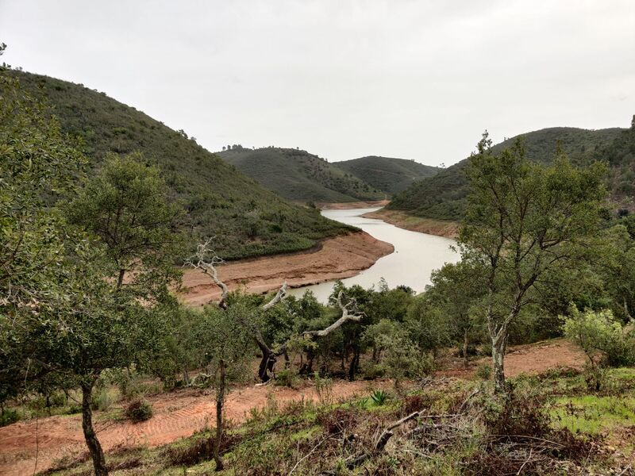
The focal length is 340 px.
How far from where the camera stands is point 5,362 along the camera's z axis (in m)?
5.74

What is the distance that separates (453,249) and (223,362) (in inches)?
323

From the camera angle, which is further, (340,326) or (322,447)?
(340,326)

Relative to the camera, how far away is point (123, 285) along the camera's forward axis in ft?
32.9

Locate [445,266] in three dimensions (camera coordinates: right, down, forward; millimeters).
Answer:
(7147, 1615, 19234)

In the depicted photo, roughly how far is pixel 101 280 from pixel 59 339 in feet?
4.45

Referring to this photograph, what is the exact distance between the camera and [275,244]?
152ft

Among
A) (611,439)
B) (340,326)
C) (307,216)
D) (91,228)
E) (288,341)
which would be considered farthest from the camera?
(307,216)

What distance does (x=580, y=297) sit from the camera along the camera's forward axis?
21.9m

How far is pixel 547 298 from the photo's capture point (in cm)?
1073

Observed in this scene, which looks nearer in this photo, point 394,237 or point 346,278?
point 346,278

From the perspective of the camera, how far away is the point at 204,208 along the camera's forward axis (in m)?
48.6

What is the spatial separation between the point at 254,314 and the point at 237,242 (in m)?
37.0

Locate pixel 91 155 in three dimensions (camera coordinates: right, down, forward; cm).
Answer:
(-2923, -1063, 4466)

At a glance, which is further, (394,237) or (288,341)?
(394,237)

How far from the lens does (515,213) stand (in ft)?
33.5

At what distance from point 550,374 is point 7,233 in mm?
15986

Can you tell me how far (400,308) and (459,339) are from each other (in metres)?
6.59

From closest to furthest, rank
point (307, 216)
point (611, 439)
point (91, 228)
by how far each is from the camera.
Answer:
point (611, 439), point (91, 228), point (307, 216)

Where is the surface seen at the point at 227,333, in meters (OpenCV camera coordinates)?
(-1.93, 2.05, 7.40)

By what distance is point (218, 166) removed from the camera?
68000 millimetres

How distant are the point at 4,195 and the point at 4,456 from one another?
947cm

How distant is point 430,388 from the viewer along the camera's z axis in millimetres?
10914
